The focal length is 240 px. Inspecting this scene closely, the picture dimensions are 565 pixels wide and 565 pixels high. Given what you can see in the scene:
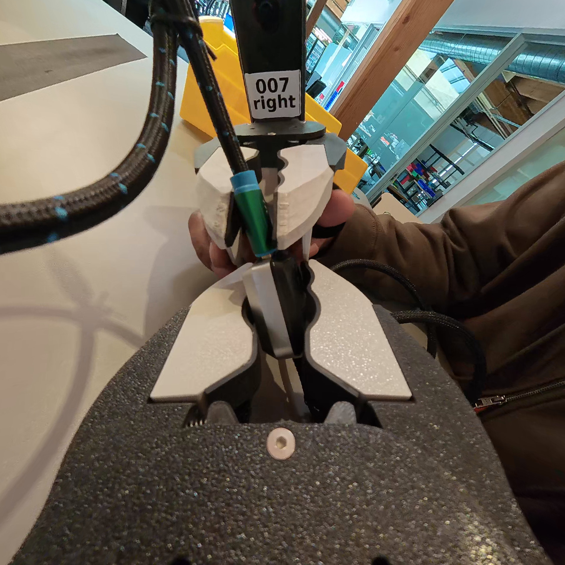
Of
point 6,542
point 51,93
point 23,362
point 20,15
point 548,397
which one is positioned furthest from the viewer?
point 20,15

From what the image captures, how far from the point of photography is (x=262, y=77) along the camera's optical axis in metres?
0.166

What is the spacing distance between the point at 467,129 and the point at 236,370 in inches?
220.55

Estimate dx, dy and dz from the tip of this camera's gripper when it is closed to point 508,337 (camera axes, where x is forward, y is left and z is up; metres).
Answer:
(0.139, -0.270, -0.076)

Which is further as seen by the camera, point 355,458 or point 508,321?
point 508,321

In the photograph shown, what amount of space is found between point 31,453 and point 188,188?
0.768 ft

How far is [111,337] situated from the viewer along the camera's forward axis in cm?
13.6

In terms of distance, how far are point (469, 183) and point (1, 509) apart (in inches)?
111.32

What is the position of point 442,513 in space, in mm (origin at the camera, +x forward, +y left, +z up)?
(41, -27, -40)

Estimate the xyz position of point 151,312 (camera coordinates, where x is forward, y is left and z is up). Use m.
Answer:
(0.156, 0.086, -0.020)

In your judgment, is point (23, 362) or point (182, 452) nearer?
point (182, 452)

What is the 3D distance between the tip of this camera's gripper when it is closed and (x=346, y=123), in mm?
1811

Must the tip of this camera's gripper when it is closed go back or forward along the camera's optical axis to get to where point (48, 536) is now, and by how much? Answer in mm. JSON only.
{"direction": "back", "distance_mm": 103}

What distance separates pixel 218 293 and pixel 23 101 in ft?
0.870

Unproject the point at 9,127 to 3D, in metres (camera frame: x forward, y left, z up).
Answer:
(0.177, 0.204, 0.116)

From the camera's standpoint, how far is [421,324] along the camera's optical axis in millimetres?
391

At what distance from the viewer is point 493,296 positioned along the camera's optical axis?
0.315m

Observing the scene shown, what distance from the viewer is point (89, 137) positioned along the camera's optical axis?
218 millimetres

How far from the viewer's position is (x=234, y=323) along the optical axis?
8.5 cm

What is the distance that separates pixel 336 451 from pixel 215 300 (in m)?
0.067

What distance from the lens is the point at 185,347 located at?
0.250ft

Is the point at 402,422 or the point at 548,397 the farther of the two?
the point at 548,397

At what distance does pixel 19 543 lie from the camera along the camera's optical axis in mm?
84

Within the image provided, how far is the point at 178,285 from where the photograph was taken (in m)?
0.179

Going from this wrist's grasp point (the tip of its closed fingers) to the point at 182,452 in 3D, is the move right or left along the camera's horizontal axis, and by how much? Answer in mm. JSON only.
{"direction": "left", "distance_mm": 20}

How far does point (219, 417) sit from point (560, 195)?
40.7cm

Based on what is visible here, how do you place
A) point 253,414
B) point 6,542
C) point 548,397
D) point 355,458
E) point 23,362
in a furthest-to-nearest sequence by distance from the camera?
point 548,397 → point 253,414 → point 23,362 → point 6,542 → point 355,458
